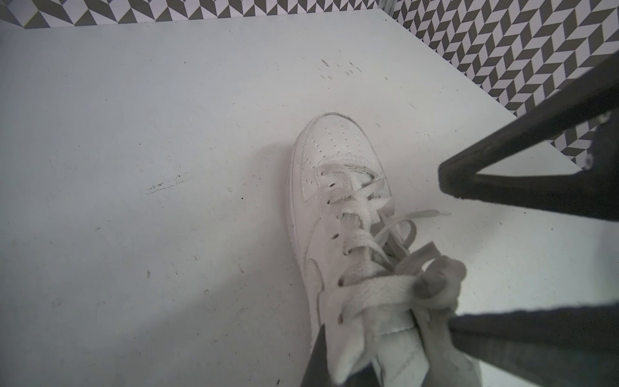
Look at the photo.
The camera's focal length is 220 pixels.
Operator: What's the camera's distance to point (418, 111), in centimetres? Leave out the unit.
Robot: 36.9
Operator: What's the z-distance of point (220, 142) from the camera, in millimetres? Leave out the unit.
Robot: 245
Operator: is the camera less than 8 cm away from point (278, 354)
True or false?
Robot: False.
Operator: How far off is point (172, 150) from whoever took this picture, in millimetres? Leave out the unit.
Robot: 226
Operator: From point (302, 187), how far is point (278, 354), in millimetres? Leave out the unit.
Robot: 117
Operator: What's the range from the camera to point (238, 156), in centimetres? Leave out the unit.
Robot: 24.0
